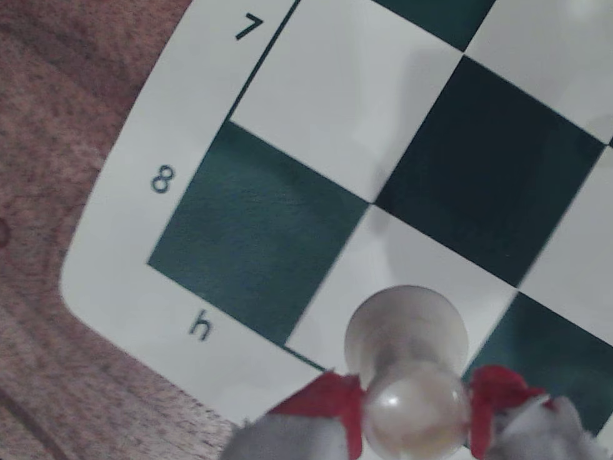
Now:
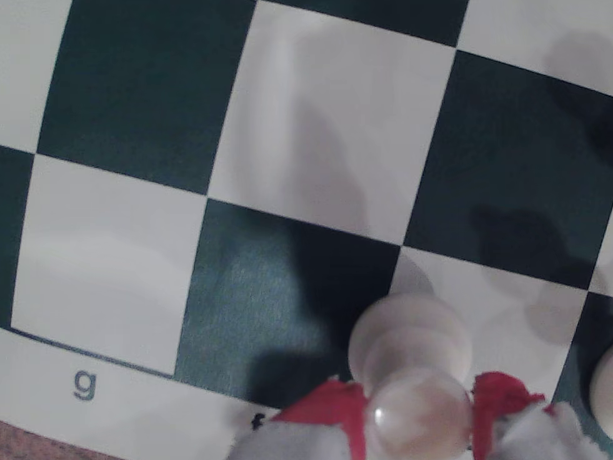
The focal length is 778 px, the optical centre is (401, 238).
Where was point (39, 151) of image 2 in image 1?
[376, 202]
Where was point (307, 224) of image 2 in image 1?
[586, 330]
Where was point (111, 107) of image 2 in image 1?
[458, 187]
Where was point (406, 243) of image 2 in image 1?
out of view
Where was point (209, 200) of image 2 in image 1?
[518, 290]
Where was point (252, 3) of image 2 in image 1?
[599, 144]
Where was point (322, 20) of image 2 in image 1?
out of view
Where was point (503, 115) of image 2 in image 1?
out of view
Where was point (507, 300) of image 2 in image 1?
out of view
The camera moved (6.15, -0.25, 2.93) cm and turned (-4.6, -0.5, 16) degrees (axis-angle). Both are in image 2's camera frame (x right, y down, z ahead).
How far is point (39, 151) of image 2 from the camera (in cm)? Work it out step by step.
Match in image 1: (376, 202)
Lens distortion: too large to triangulate
Depth ≈ 13.3 cm
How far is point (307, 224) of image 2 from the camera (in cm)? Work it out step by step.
Match in image 1: (586, 330)
Lens distortion: too large to triangulate
Depth ≈ 13.8 cm
